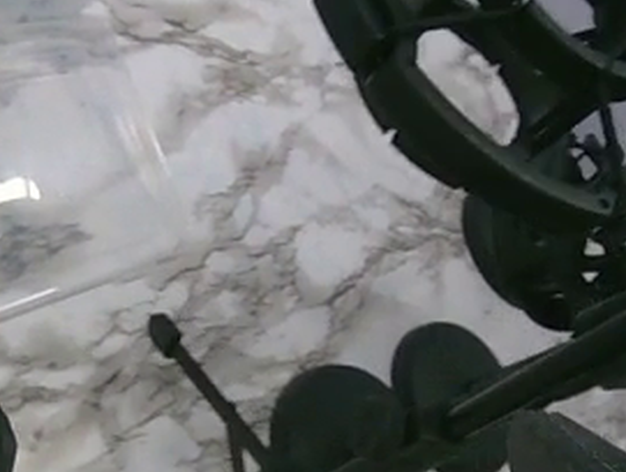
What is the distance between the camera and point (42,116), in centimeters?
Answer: Point (42,116) has a depth from the camera of 48.9 cm.
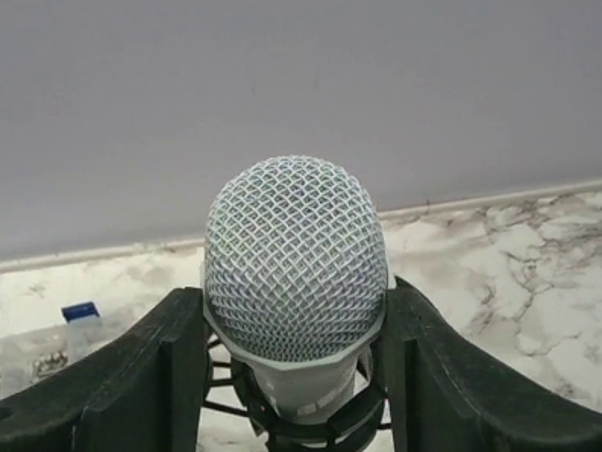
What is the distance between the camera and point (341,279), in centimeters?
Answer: Point (341,279) has a depth from the camera of 13.0 cm.
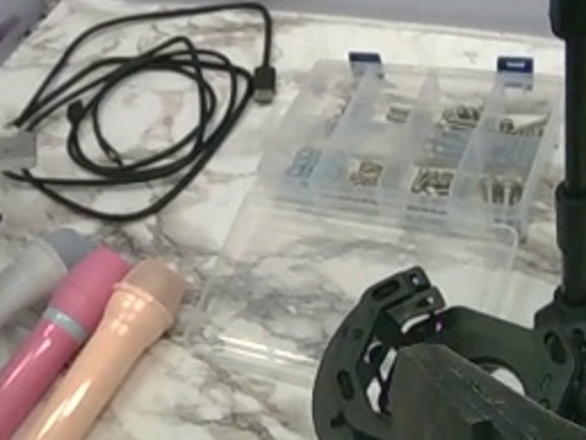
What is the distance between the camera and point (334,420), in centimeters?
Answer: Point (334,420) has a depth from the camera of 33.7 cm.
